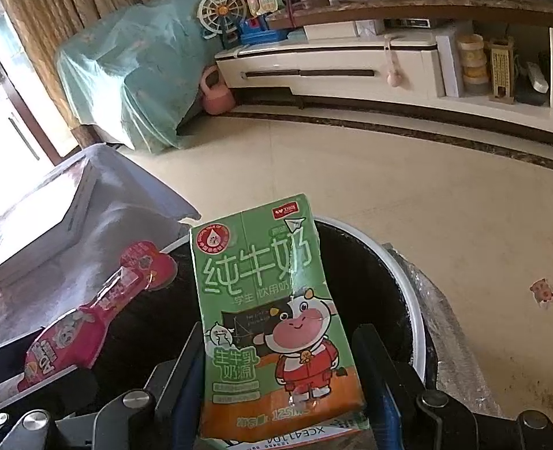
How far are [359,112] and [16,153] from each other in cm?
317.0

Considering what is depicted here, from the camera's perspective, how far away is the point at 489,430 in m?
0.062

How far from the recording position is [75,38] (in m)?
1.718

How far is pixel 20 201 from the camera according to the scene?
55.5cm

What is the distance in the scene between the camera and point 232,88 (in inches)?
66.06

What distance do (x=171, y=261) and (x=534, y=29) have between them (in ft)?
4.055

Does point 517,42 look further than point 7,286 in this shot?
Yes

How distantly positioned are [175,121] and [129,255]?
5.154 feet

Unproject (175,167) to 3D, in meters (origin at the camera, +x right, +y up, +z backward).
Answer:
(-0.440, 0.255, -1.508)

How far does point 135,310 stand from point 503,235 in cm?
76.8

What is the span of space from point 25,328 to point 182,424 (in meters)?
0.301

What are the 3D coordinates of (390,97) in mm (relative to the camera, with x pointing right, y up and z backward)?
(390, 440, -1132)

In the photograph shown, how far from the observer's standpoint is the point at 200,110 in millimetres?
1735

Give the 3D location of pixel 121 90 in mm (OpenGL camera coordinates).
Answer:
(-713, 623, -1454)

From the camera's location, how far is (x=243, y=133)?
1.522 m

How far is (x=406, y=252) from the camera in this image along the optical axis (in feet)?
2.528

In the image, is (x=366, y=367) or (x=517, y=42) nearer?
(x=366, y=367)

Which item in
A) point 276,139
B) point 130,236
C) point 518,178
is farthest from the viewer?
point 276,139

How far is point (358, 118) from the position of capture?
1.263 m

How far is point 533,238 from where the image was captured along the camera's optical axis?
0.649m

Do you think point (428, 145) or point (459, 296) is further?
point (428, 145)

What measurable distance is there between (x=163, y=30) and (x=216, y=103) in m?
0.485

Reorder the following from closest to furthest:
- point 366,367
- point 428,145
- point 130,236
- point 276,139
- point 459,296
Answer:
point 366,367 → point 130,236 → point 459,296 → point 428,145 → point 276,139
